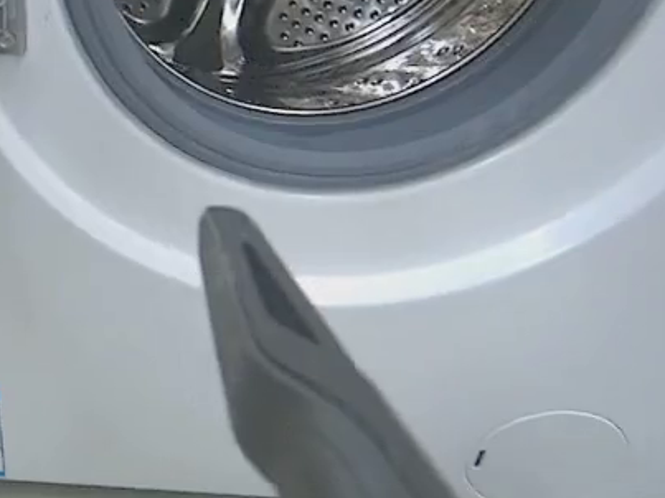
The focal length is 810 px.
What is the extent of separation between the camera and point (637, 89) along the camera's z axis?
21.61 inches

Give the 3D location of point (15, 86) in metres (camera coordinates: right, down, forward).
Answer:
(-0.193, -0.101, 0.475)

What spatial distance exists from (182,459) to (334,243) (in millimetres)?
225

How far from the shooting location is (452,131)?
1.783 feet

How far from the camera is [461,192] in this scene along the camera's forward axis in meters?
0.57

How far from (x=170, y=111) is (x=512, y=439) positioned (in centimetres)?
36.6

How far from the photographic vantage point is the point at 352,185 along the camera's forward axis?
1.823 ft

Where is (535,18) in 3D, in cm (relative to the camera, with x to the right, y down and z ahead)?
(11.9, -14.2, 54.7)

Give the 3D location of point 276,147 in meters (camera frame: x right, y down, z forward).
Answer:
(-0.036, -0.066, 0.542)

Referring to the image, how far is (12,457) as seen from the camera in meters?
0.64

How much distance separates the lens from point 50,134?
49.7 centimetres

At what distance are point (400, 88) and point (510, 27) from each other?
0.07 m

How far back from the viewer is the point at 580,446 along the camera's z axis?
700 millimetres

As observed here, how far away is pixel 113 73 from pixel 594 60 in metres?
0.28

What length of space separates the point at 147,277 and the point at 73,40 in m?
0.17

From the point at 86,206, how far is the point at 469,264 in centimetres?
25.6

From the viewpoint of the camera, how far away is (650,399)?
67.8 cm

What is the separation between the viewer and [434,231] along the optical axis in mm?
584
